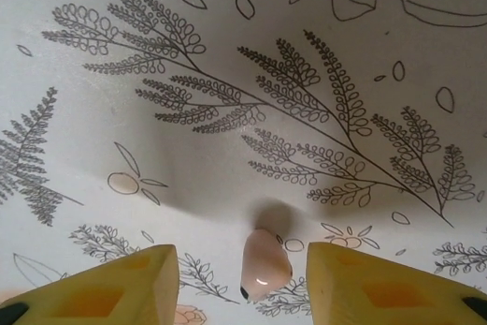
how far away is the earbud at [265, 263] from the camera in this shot 9.3 cm
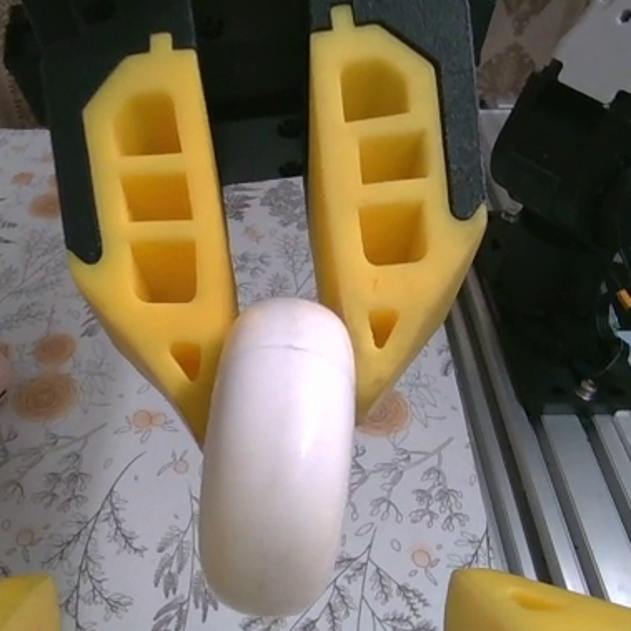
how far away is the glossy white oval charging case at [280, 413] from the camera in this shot 8.2 cm
